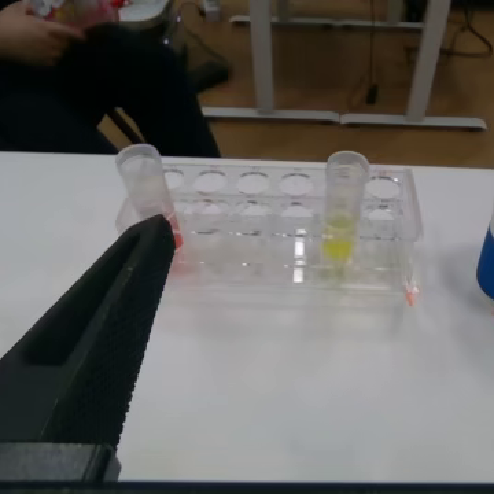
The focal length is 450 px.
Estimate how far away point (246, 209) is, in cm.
36.5
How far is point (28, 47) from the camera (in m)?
0.828
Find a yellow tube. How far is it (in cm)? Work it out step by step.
Position in the image: (343, 212)
Endpoints: (326, 209), (360, 212)
Size in the image = sqrt((360 - 326)^2 + (212 - 209)^2) = 34 px
True size ≈ 2.6 cm
Depth = focal length * true size / size in the image = 450 * 2.6 / 34 = 34.4 cm
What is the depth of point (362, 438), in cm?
31.0
